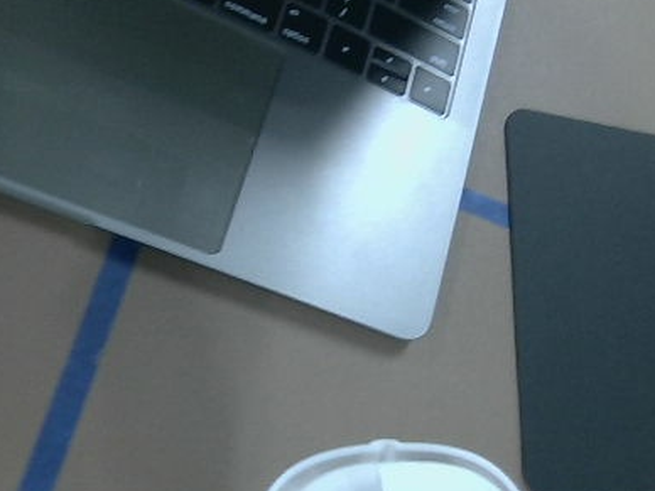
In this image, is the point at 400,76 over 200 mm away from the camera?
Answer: yes
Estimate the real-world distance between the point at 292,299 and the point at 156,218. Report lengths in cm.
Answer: 5.5 cm
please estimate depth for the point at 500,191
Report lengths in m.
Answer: 0.332 m
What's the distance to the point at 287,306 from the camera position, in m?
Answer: 0.282 m
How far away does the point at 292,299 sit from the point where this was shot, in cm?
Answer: 27.8 cm
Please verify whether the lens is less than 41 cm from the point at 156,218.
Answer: yes
